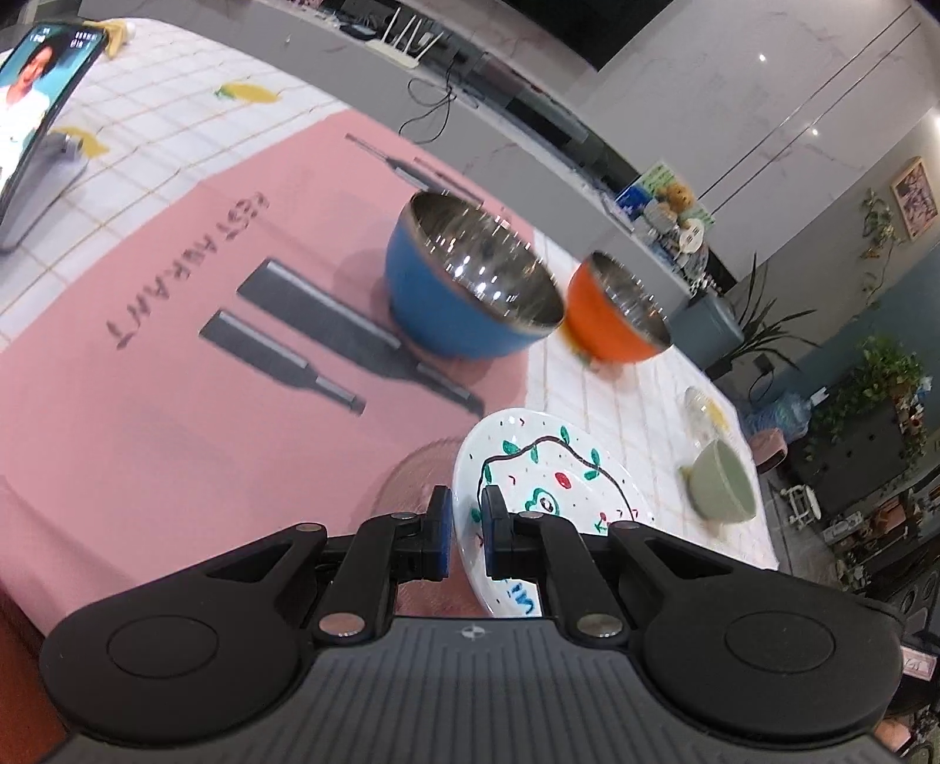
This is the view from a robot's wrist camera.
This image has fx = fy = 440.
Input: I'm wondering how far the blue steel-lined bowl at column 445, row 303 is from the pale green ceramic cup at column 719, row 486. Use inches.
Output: 12.9 inches.
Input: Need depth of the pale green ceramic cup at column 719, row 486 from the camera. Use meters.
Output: 0.377 meters.
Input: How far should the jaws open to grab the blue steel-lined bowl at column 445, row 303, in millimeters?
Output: 118 millimeters.
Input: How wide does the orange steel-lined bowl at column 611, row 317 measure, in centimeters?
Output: 11.0 centimeters.
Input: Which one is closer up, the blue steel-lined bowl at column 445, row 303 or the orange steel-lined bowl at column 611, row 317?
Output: The blue steel-lined bowl.
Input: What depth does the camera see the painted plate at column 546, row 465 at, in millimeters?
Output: 204 millimeters.
